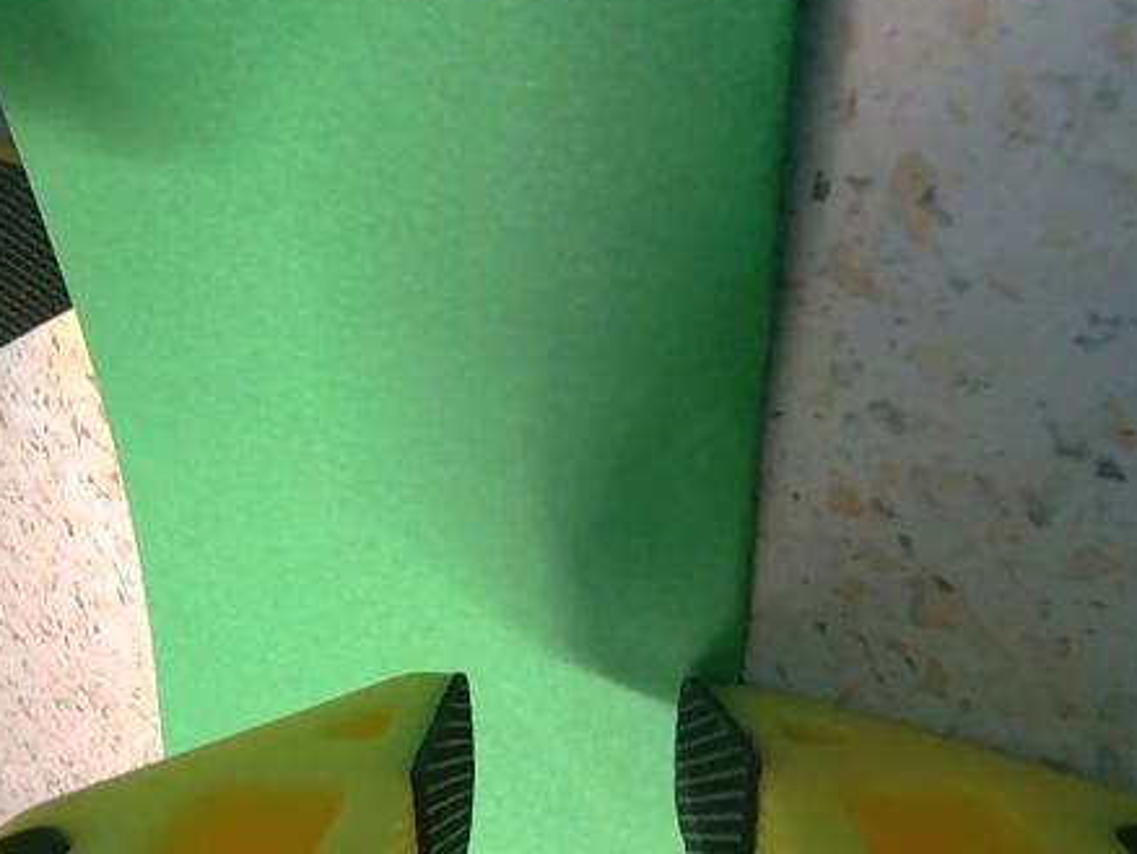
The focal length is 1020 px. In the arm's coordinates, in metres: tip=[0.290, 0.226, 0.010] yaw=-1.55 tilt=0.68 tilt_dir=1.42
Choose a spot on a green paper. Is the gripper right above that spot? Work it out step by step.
Green paper: at (380, 22)
Where the gripper would land: (625, 689)
Error right in the picture ≈ -0.024 m
Error up in the picture ≈ 0.062 m
Picture right, in the arm's axes = (cos(yaw), sin(yaw)) = (cos(-1.55), sin(-1.55)) = (0.021, -1.000)
Picture up, in the arm's axes = (-sin(yaw), cos(yaw)) = (1.000, 0.021)
Move = error right · picture right + error up · picture up = -0.024 · (0.021, -1.000) + 0.062 · (1.000, 0.021) = (0.061, 0.025) m
Target = tip + move = (0.290, 0.226) + (0.061, 0.025) = (0.351, 0.251) m
Distance to move = √(0.061² + 0.025²) = 0.066 m
Lined up (within 0.02 m)? 0.066 ≥ 0.02, so no
